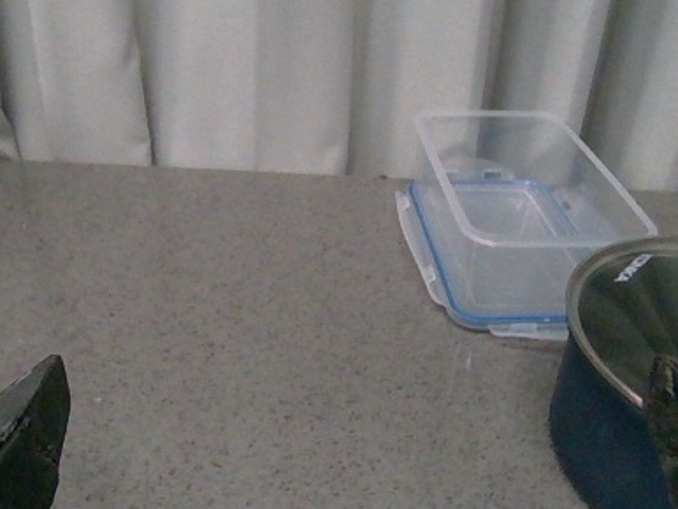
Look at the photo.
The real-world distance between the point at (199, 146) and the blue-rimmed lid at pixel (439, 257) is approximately 0.275 meters.
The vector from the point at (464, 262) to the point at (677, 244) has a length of 0.129 meters.
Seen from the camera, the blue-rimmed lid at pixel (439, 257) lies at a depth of 0.535 meters.
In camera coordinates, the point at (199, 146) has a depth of 0.673 meters.
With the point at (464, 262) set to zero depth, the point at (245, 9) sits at 0.108 meters.
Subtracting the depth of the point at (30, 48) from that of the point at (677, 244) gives -0.209 meters.
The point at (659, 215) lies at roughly 0.657 meters from the camera.
